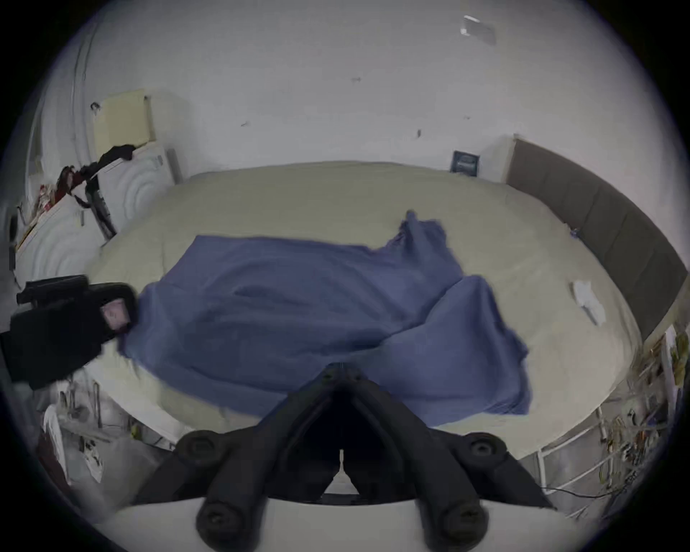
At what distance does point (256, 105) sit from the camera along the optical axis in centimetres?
79.6

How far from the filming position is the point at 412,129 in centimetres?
86.6

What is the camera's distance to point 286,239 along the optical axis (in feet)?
1.278

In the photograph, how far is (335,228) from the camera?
0.428 meters

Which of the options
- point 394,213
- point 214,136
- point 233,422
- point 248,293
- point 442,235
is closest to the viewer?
point 233,422

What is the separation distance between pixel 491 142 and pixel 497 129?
97mm

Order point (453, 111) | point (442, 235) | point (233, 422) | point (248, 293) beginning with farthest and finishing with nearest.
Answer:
point (453, 111) → point (442, 235) → point (248, 293) → point (233, 422)

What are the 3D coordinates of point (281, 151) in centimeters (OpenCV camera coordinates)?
(-36.3, -71.0, 98.6)

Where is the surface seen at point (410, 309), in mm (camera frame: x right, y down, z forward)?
(87, 43, 259)

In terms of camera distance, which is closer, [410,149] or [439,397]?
[439,397]

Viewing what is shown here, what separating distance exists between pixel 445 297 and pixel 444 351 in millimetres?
81

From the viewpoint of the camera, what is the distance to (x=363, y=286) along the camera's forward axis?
0.291 m

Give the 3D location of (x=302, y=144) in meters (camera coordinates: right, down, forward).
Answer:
(-0.233, -0.726, 0.961)

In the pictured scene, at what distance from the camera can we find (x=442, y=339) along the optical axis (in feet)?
0.686

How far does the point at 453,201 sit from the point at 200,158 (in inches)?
58.21

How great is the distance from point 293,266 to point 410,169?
841 mm

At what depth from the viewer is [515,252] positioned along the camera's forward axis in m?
0.380

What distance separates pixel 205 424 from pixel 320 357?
16.9 centimetres

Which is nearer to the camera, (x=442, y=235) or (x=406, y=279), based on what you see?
(x=406, y=279)

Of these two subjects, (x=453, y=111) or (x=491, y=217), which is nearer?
(x=491, y=217)

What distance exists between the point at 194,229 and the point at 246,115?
34.80 inches

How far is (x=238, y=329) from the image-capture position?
0.239 m

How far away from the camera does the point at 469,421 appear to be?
16.7cm
